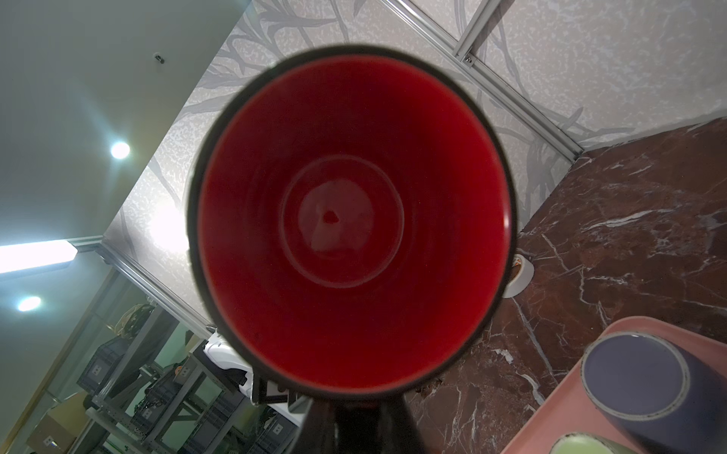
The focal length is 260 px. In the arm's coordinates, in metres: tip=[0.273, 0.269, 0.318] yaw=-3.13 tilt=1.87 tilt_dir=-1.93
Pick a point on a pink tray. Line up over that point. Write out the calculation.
Pink tray: at (566, 413)
Where the gripper would land: below the image
Gap right in the image ≈ 0.047 m
Gap up in the image ≈ 0.216 m
Image right, in the arm's axes = (cos(yaw), sin(yaw)) = (cos(-3.13), sin(-3.13)) = (-1.000, -0.012)
Image up, in the arm's axes = (-sin(yaw), cos(yaw)) = (0.012, -1.000)
Move = gap right × image right + gap up × image up = 0.047 × (-1.000, -0.012) + 0.216 × (0.012, -1.000) = (-0.044, -0.217) m
New position = tip + move = (0.273, 0.269) + (-0.044, -0.217) = (0.229, 0.052) m
Length of the move = √((-0.044)² + (-0.217)²) = 0.221 m
Already lined up (within 0.02 m)? 0.221 ≥ 0.02, so no
